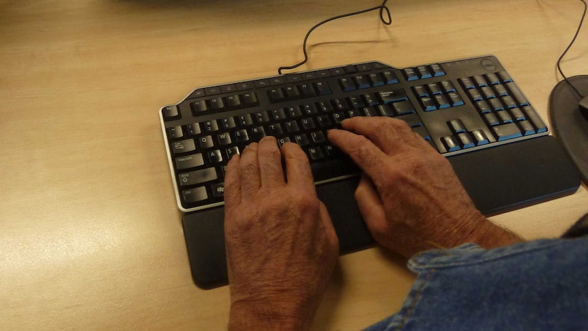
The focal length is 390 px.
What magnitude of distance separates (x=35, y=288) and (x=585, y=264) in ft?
1.63

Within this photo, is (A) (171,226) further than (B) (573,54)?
No

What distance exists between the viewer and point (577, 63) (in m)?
0.66

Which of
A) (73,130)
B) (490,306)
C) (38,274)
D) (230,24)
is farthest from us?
(230,24)

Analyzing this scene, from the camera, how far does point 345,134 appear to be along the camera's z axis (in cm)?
49

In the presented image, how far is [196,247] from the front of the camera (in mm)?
435

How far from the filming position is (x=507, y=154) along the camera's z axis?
525mm

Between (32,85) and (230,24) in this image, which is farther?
(230,24)

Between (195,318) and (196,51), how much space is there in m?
0.39

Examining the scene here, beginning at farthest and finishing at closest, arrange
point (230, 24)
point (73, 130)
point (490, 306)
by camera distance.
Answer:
point (230, 24)
point (73, 130)
point (490, 306)

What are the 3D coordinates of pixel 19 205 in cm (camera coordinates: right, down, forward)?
(-31, 5, 45)

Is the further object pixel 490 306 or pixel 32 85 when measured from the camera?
pixel 32 85

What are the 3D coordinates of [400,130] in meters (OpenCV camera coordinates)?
(0.14, -0.05, 0.50)

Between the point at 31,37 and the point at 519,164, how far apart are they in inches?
28.2

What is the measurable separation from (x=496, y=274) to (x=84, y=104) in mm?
522

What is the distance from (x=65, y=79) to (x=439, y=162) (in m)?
0.52

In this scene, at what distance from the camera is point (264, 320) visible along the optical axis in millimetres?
387

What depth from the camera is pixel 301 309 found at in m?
0.39

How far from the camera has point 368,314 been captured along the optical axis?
0.42m

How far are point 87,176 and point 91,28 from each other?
10.4 inches

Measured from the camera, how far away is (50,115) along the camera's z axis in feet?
1.68

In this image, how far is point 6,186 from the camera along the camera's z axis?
0.46 m

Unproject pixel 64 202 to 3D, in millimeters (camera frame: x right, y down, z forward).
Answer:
(-266, 43, 452)
